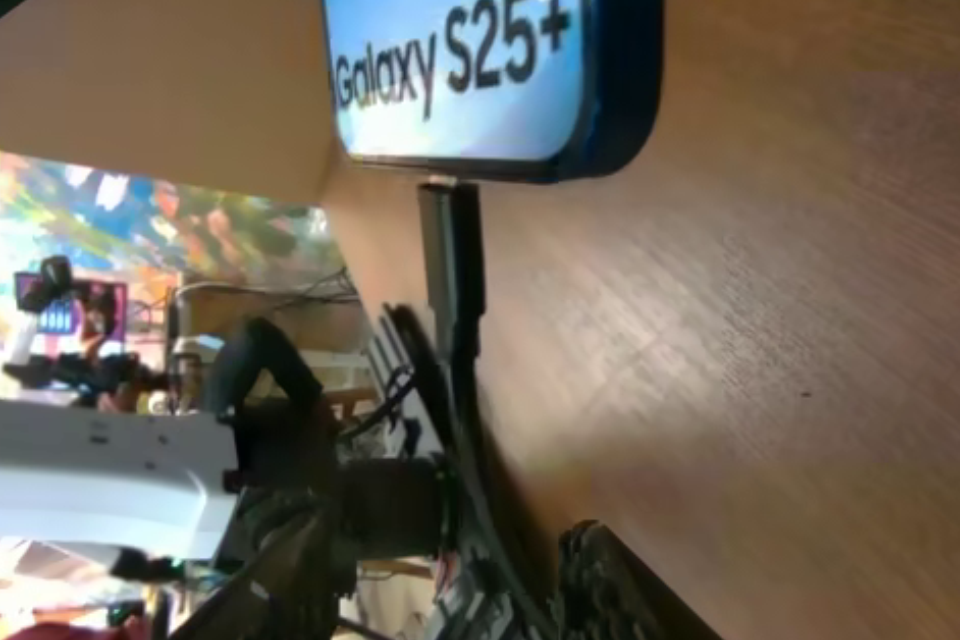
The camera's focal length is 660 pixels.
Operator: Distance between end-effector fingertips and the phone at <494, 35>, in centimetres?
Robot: 6.8
